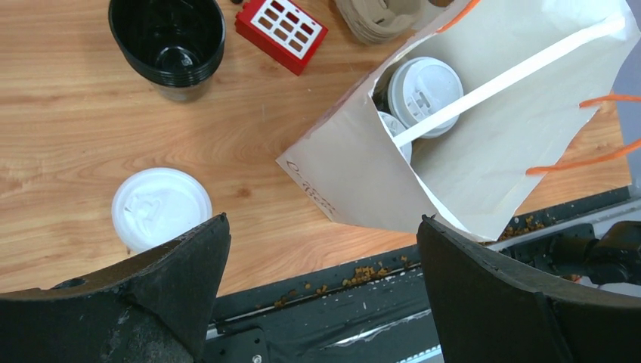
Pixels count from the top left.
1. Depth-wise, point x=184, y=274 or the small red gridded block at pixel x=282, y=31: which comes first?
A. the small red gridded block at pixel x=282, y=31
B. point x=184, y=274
B
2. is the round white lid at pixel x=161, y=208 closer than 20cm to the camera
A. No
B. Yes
A
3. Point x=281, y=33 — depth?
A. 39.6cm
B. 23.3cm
A
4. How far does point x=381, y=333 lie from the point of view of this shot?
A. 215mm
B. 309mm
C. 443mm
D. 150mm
C
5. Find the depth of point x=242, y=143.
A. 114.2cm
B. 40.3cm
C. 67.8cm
B
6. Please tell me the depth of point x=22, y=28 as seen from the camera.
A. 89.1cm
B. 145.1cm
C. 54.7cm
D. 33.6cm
D
